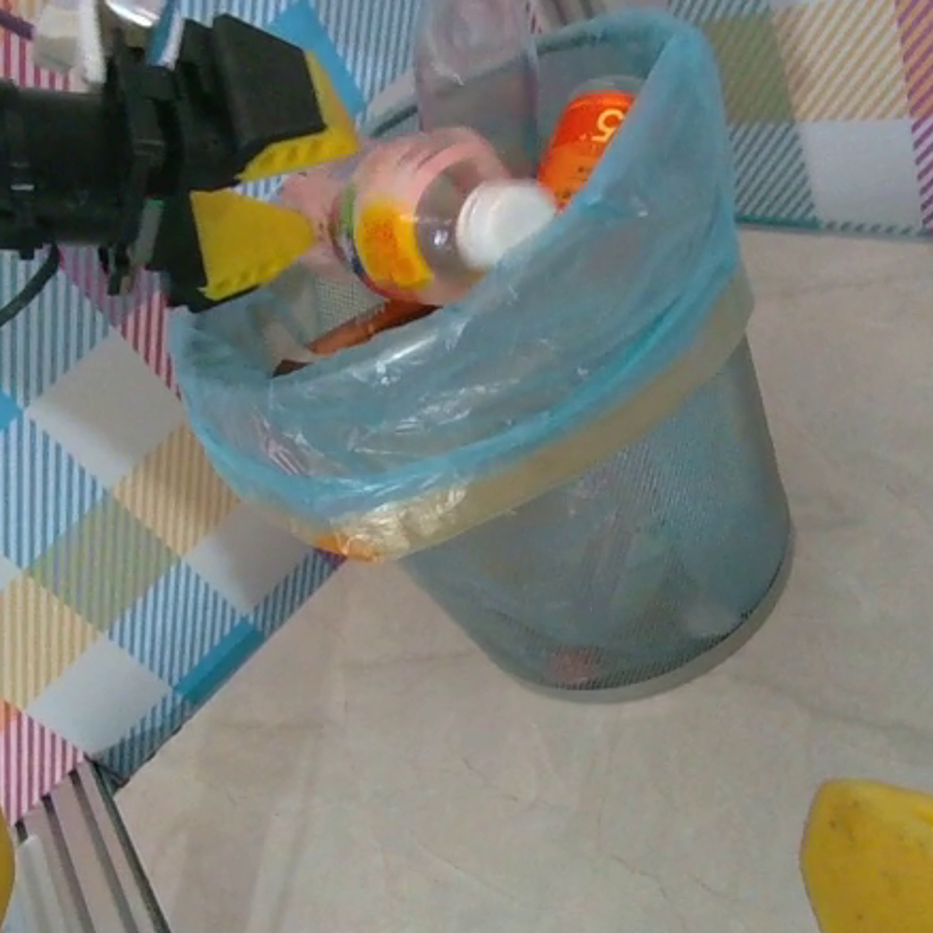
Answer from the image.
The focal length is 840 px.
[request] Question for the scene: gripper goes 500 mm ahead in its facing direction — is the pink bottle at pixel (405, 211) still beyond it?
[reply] no
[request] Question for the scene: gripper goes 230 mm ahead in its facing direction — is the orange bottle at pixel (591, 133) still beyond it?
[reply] yes
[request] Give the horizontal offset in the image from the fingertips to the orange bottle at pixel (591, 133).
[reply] Maybe 0.079 m right.
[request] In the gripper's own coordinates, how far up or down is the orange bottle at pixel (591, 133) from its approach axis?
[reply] Move 0.062 m up.
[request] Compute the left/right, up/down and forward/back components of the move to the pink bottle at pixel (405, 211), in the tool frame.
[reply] Move the gripper 0.003 m right, 0.034 m up and 0.276 m forward.
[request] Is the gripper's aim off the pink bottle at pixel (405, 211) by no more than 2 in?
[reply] yes
